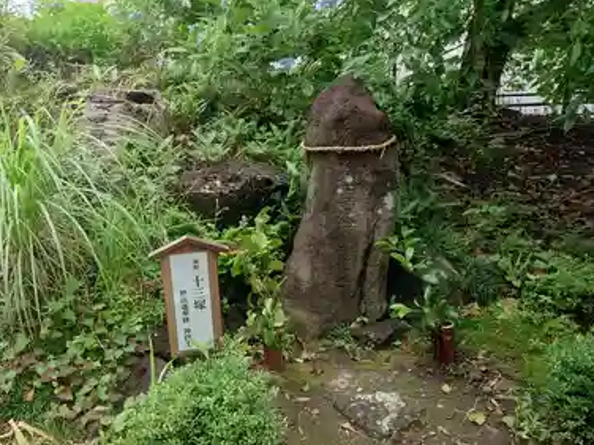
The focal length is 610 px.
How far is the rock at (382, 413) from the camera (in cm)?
239.3
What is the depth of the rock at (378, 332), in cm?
286.1
